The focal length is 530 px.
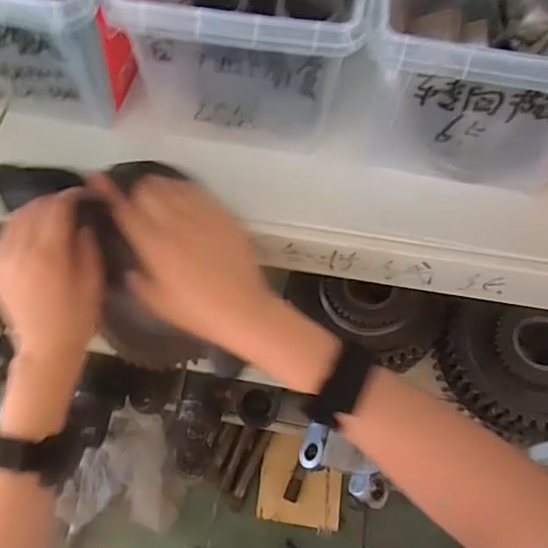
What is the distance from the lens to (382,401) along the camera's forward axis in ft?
1.15

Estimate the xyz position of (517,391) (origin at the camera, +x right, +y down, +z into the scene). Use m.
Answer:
(0.283, 0.143, 0.649)

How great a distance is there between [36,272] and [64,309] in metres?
0.03

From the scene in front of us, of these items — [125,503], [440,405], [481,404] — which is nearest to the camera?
[440,405]

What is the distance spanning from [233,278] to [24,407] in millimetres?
175

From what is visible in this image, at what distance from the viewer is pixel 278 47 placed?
32.5cm

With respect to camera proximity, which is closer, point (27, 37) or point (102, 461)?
point (27, 37)

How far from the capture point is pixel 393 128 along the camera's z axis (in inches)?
15.48

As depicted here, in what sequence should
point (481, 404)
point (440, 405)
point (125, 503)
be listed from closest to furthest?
point (440, 405), point (481, 404), point (125, 503)

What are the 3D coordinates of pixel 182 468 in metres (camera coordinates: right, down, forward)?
(-0.231, 0.489, 1.260)

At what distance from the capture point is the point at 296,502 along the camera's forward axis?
1.28 meters

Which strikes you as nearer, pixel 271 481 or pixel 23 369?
pixel 23 369

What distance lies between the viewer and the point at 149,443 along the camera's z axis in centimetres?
124.7

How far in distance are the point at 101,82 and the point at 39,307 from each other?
17.5 cm

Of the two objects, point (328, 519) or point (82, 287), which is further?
point (328, 519)

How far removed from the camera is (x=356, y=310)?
2.279ft

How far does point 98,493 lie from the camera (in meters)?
1.20

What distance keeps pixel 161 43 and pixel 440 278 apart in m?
0.26

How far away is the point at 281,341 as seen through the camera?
0.35 metres

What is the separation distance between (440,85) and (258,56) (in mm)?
113

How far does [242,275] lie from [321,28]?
154mm

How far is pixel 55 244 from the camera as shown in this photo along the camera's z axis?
348 millimetres

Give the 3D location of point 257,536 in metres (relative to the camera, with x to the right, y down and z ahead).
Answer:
(-0.044, 0.650, 1.247)
